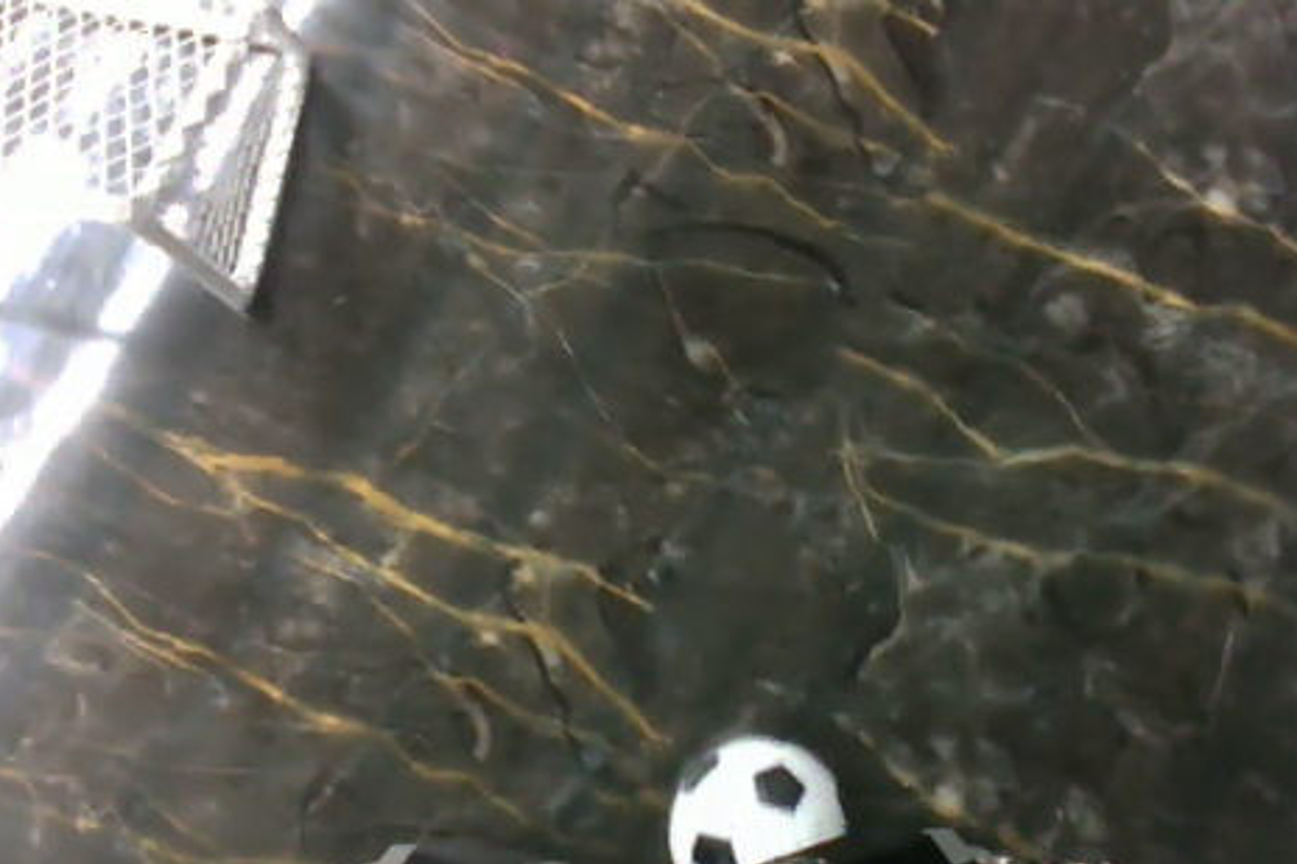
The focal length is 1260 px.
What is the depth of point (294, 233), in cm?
28.4
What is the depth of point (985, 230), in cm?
28.4
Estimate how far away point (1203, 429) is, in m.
0.278
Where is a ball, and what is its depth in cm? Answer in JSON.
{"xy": [756, 801], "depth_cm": 25.2}
